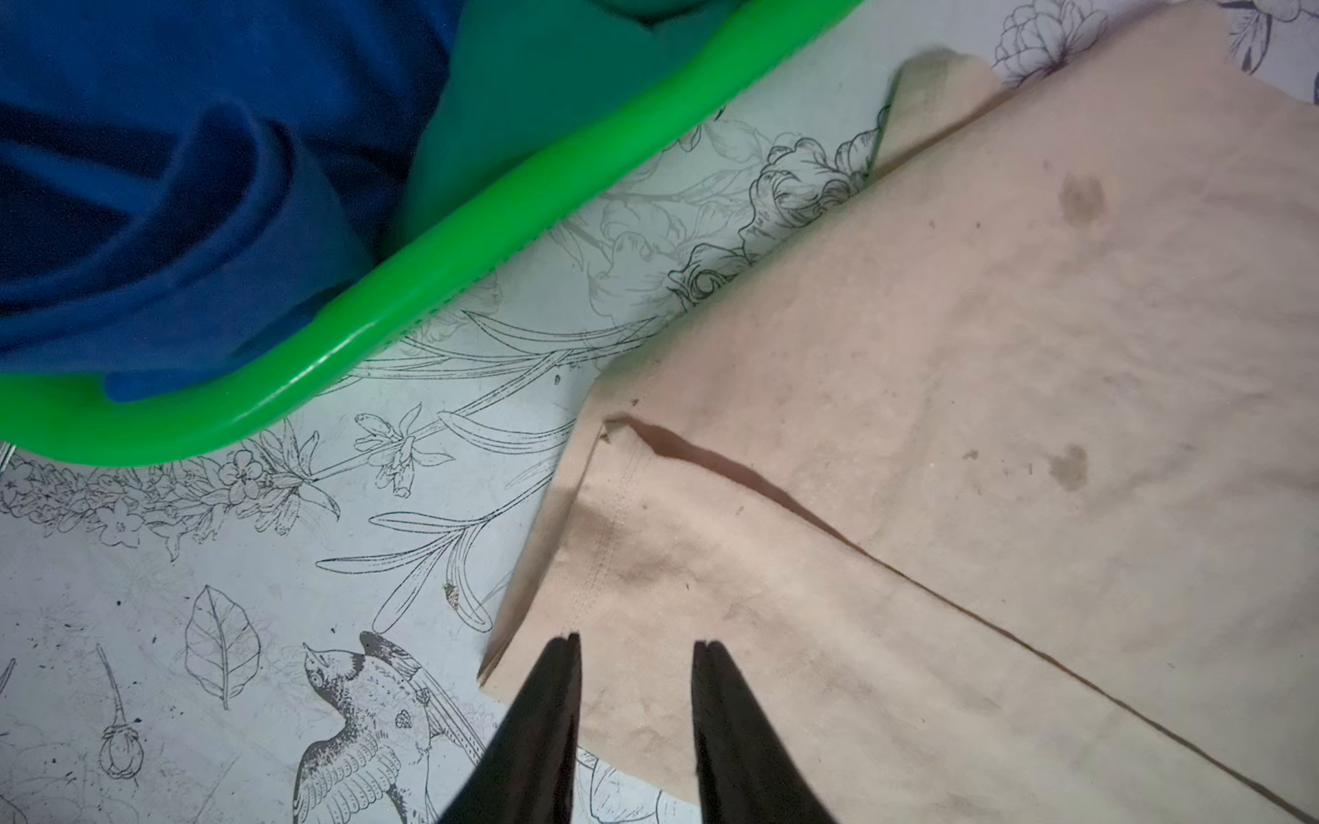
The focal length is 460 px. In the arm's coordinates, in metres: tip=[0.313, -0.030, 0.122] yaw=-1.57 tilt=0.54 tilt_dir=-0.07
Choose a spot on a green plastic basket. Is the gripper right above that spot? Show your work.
Green plastic basket: pixel (707, 81)
Spot straight below the gripper: (628, 542)
Offset right in the image ≈ 0.018 m
Offset up in the image ≈ 0.129 m
Image right, in the arm's axes = (cos(yaw), sin(yaw)) = (cos(-1.57), sin(-1.57)) = (0.001, -1.000)
Image up, in the arm's axes = (-sin(yaw), cos(yaw)) = (1.000, 0.001)
Move = offset right × image right + offset up × image up = 0.018 × (0.001, -1.000) + 0.129 × (1.000, 0.001) = (0.129, -0.018) m
Goal = tip + move = (0.313, -0.030) + (0.129, -0.018) = (0.442, -0.048) m
Distance to move = √(0.129² + (-0.018)²) = 0.130 m
Lined up (within 0.02 m)? 0.130 ≥ 0.02, so no
